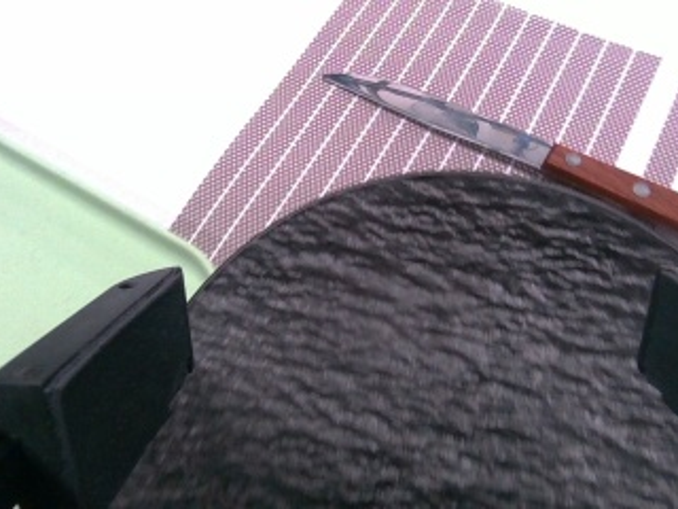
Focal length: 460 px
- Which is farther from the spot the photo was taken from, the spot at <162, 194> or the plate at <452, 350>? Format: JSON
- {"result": "spot at <162, 194>"}
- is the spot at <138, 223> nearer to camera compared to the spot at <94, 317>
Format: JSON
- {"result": false}
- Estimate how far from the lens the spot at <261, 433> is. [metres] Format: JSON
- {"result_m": 0.149}
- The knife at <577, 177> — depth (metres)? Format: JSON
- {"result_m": 0.170}
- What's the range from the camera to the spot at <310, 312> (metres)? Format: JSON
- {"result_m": 0.159}
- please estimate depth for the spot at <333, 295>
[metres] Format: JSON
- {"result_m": 0.160}
